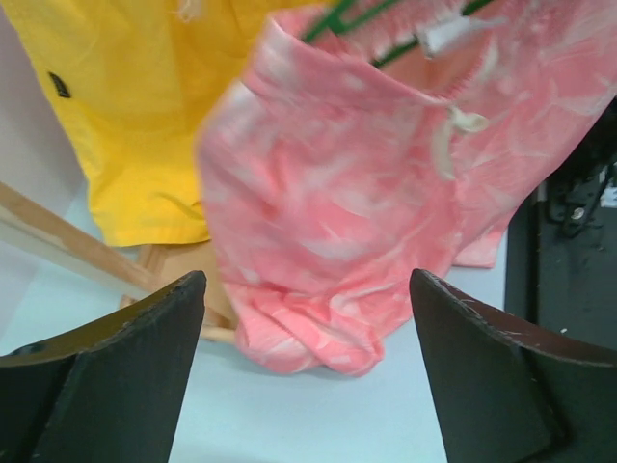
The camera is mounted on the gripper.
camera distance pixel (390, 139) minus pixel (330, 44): 7.0 cm
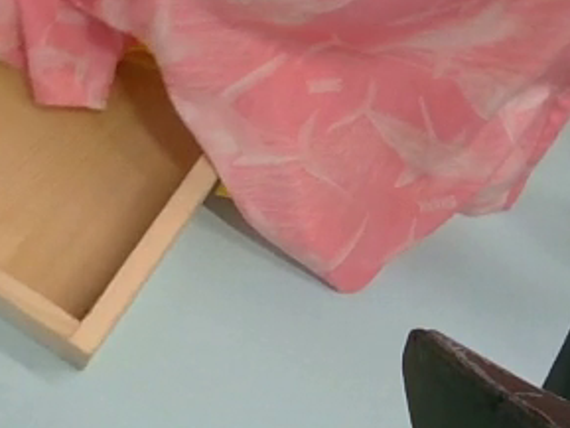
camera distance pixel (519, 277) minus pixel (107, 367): 12.6 cm
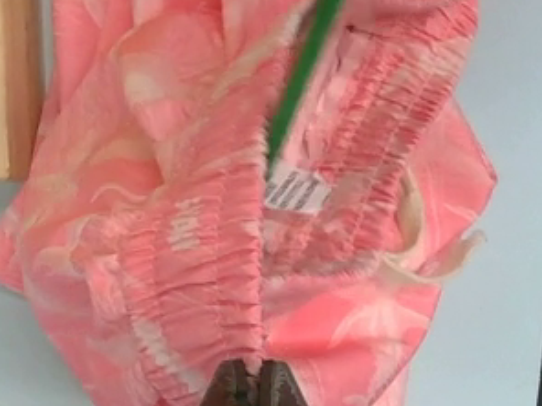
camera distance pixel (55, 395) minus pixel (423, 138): 5.2 cm
